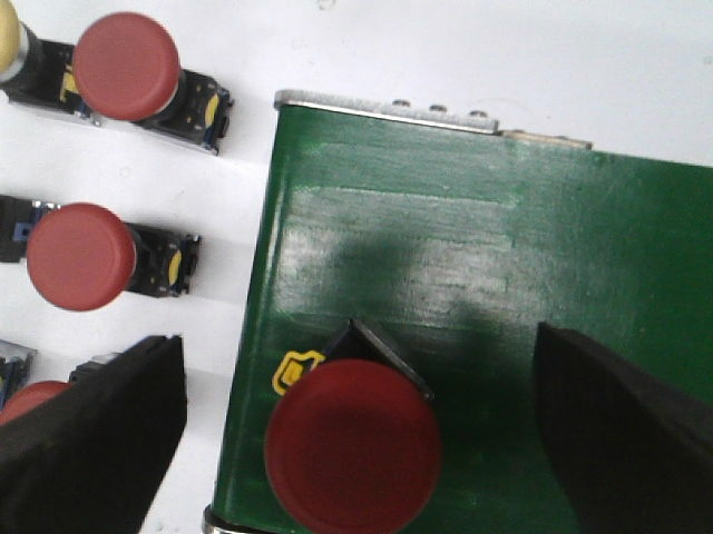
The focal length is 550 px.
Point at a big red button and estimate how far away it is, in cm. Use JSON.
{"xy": [353, 448], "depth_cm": 12.0}
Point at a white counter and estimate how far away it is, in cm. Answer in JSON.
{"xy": [368, 46], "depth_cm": 26.6}
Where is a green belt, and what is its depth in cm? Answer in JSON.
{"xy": [501, 256], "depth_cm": 19.0}
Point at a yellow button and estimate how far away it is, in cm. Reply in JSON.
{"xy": [9, 42], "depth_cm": 19.9}
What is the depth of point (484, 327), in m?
0.19
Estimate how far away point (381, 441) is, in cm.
12.0
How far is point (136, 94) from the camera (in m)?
0.19
